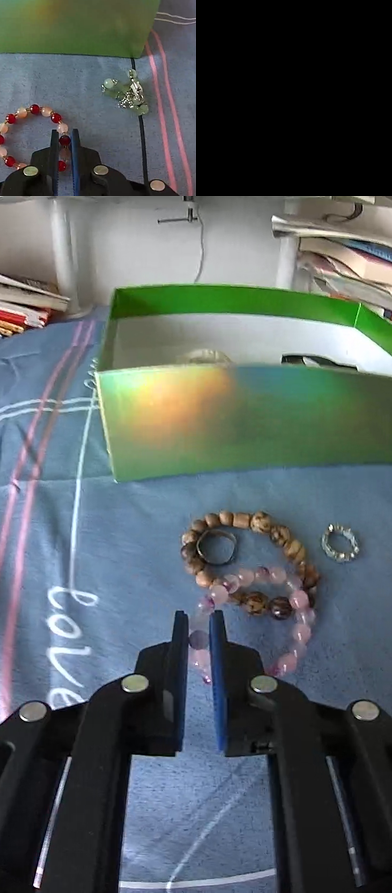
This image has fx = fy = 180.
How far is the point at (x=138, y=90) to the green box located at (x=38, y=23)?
98 mm
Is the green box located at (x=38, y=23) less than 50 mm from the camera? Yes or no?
No
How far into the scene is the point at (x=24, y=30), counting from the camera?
Estimated at 140 mm.
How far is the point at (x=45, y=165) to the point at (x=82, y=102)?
The distance is about 73 mm.
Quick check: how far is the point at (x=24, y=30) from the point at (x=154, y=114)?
About 133 mm apart.
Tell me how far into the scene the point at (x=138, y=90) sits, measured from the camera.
Looks like 146 mm.
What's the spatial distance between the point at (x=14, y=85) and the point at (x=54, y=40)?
Approximately 54 mm.
